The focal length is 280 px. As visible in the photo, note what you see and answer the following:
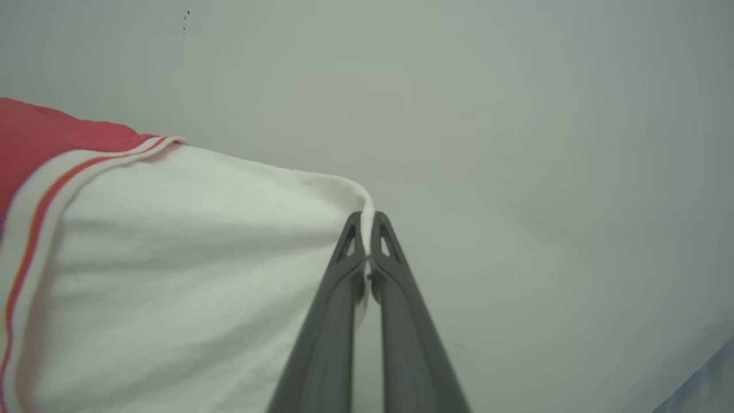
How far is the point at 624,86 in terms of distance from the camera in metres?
0.422

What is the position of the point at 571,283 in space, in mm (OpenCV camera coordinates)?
(393, 153, 521)

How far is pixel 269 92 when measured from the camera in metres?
0.434

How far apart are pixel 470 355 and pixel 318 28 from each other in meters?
0.656

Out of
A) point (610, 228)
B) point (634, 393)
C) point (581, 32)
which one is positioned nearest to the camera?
point (581, 32)

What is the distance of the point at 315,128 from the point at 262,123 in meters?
0.085

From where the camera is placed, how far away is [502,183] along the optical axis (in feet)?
1.542

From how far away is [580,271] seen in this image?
0.514 m

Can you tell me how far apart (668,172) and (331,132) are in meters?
0.578

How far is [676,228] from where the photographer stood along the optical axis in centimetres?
49.2

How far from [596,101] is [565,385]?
590 mm

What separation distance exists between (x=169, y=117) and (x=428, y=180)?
437 millimetres

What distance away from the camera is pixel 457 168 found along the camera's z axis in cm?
46.3

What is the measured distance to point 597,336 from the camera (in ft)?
1.823

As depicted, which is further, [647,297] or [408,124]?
[647,297]

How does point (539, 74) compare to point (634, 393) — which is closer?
point (539, 74)

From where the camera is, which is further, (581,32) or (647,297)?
(647,297)

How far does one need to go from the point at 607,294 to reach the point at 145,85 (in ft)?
2.984

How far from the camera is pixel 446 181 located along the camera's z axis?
1.540ft

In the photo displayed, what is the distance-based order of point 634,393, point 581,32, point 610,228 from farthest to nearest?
1. point 634,393
2. point 610,228
3. point 581,32

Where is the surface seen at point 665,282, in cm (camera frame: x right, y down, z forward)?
(60.0, 16.0, 52.5)

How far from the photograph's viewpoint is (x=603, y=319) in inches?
21.45

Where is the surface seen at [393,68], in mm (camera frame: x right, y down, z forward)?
(43, -205, 423)
